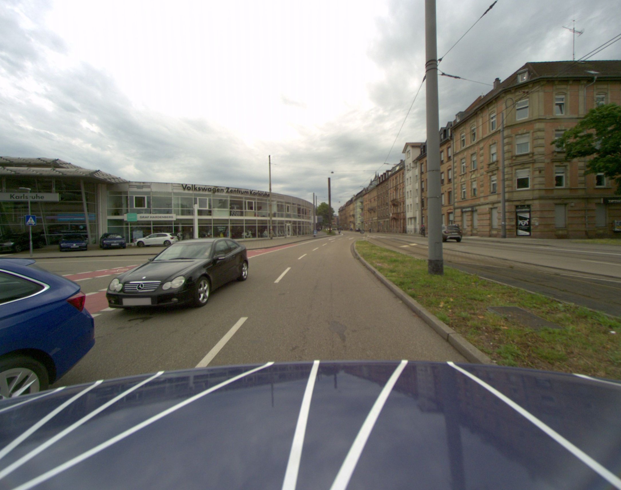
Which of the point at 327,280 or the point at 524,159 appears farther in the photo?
the point at 524,159

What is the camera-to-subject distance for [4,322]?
7.29 ft

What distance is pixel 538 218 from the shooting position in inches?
967

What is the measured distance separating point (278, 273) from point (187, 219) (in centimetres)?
2631

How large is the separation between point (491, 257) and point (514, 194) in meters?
18.6

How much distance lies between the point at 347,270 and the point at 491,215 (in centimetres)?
2730

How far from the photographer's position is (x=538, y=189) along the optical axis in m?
24.3

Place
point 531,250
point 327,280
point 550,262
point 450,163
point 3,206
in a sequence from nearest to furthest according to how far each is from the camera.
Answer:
1. point 327,280
2. point 550,262
3. point 531,250
4. point 3,206
5. point 450,163

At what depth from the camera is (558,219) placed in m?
24.7

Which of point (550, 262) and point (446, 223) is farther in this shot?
point (446, 223)

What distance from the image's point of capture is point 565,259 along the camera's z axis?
11806mm

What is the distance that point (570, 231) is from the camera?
80.3 feet

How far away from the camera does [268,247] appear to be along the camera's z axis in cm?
2528

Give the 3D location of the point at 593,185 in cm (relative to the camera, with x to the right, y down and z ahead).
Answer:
(2747, -580, 2429)

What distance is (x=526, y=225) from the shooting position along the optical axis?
29643mm

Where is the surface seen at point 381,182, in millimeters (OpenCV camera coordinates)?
(20868, -18536, 75411)

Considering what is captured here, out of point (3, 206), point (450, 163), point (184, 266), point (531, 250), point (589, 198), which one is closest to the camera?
point (184, 266)

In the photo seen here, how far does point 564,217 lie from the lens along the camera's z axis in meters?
24.7

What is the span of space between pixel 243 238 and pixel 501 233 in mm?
31846

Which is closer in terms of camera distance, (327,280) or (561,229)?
(327,280)

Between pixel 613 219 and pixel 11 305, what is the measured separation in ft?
128

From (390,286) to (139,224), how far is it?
37069 millimetres

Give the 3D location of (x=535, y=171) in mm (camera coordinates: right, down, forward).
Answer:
(21875, -7211, 24392)
